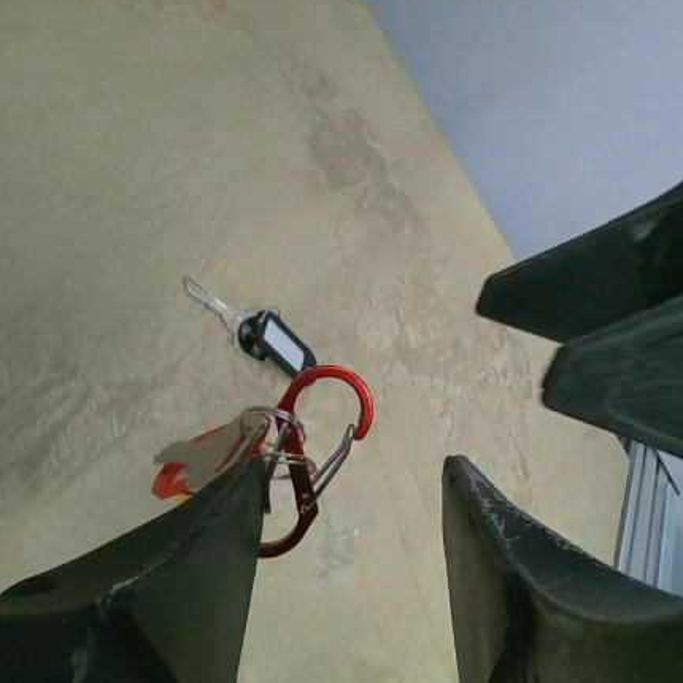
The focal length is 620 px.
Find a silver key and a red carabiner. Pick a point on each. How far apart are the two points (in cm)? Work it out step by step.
Silver key: pixel (232, 320), depth: about 29.5 cm
Red carabiner: pixel (300, 472), depth: about 14.6 cm
Gap in the image plane: about 7.1 cm
Depth gap = 29.5 - 14.6 = 14.9 cm
Straight-line distance = sqrt(gap in the image plane^2 + depth gap^2) = sqrt(7.1^2 + 14.9^2) = 16.5 cm
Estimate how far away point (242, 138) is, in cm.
33.9
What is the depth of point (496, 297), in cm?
18.9
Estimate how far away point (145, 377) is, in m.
0.25
